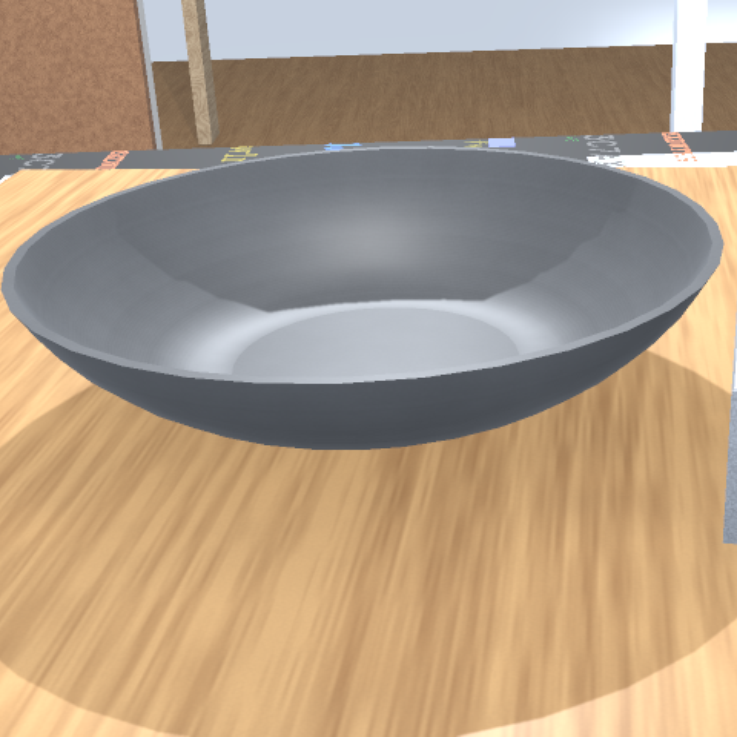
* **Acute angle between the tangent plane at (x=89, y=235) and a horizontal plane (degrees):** 60 degrees
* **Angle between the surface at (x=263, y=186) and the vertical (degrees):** 32 degrees
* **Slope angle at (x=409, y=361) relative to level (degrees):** 0 degrees
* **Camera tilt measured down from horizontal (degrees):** 24 degrees
